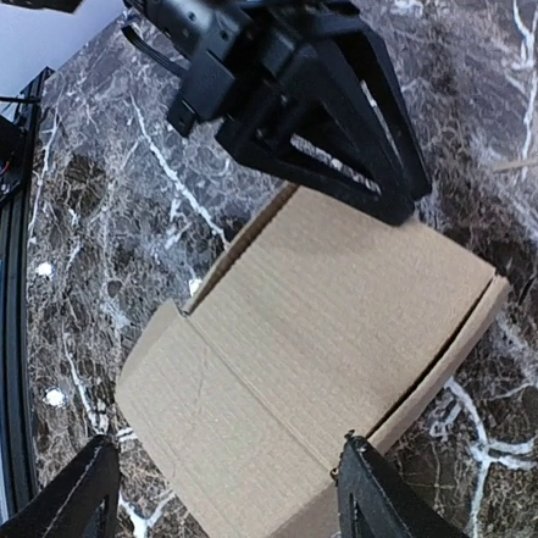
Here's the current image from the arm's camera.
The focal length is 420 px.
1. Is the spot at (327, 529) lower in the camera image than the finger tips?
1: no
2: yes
2
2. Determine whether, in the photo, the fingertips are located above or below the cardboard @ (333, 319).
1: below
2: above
1
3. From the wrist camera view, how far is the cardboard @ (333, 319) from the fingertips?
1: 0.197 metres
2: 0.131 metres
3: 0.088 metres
3
